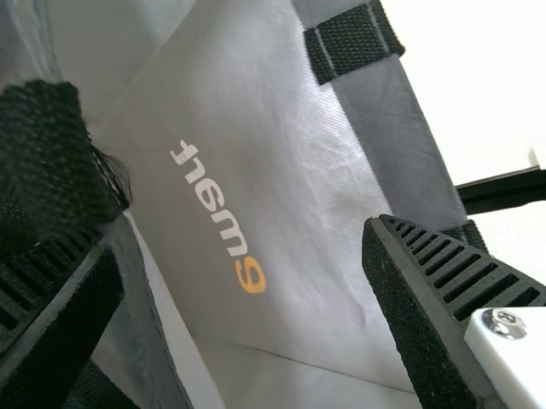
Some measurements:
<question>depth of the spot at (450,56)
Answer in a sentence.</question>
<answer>From the viewpoint of this photo, the spot at (450,56) is 16.2 in away.</answer>
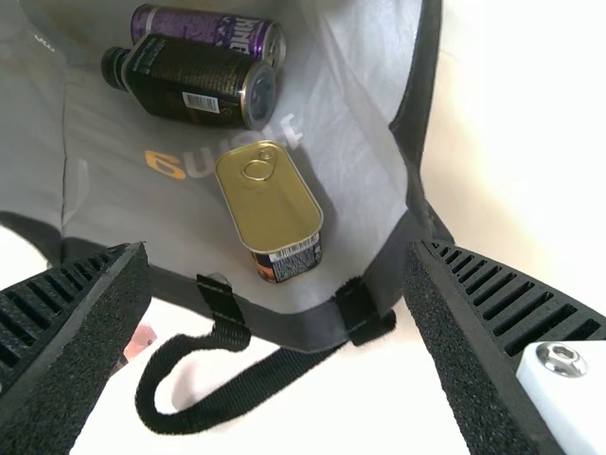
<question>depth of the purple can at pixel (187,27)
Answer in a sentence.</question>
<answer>From the viewpoint of this photo, the purple can at pixel (187,27) is 13.3 in away.</answer>
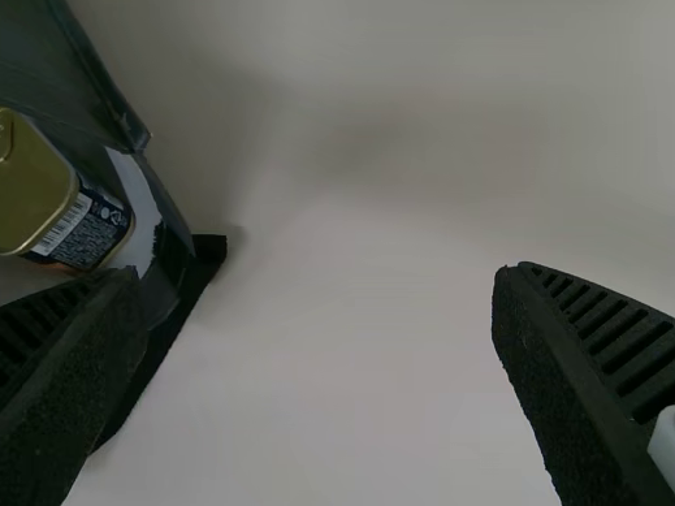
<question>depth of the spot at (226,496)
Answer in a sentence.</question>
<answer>From the viewpoint of this photo, the spot at (226,496) is 9.8 in away.</answer>
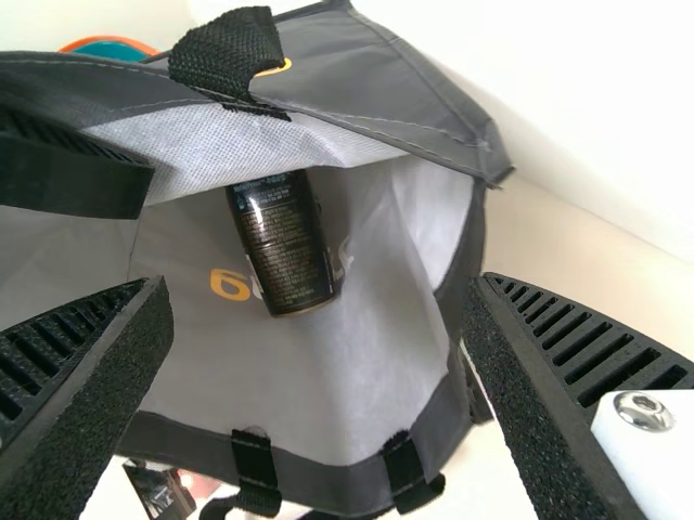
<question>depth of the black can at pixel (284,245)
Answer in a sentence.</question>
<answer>From the viewpoint of this photo, the black can at pixel (284,245) is 12.9 in away.</answer>
